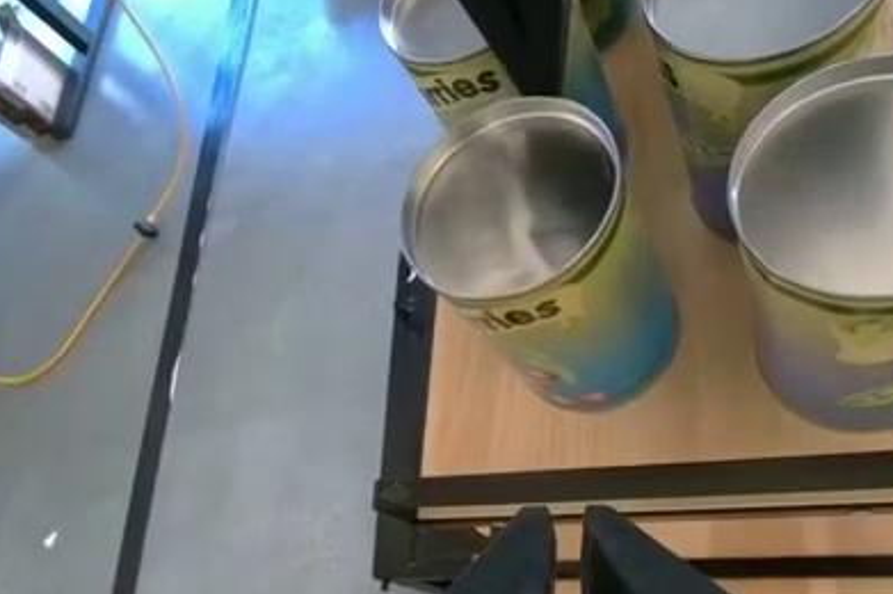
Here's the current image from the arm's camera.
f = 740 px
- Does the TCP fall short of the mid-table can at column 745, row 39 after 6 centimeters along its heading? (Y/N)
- Y.
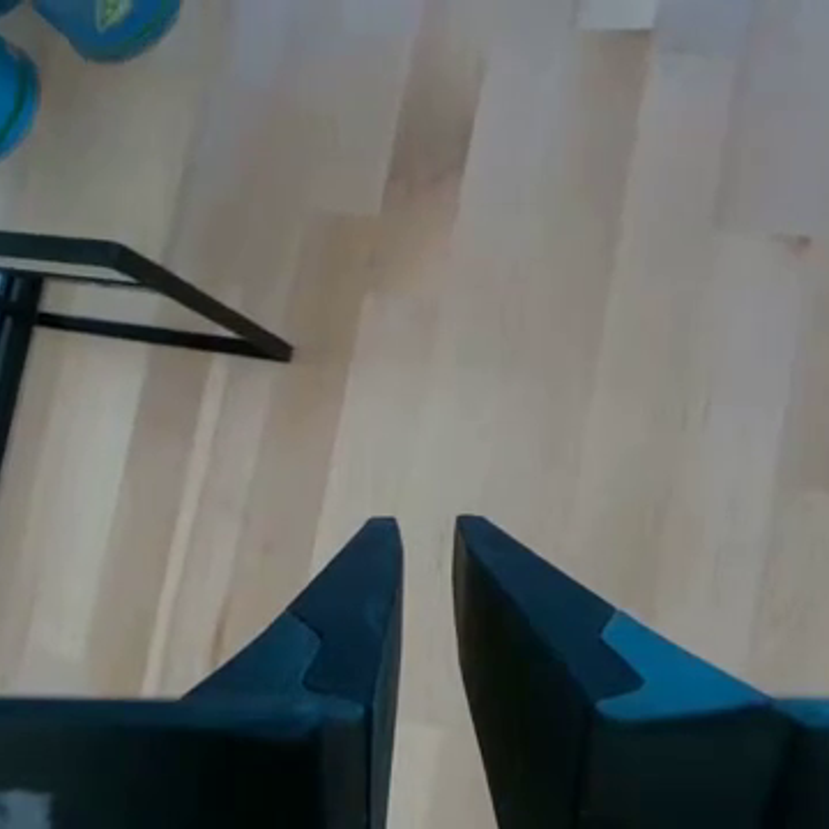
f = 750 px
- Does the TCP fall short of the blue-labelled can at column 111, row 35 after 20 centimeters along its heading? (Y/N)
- Y.
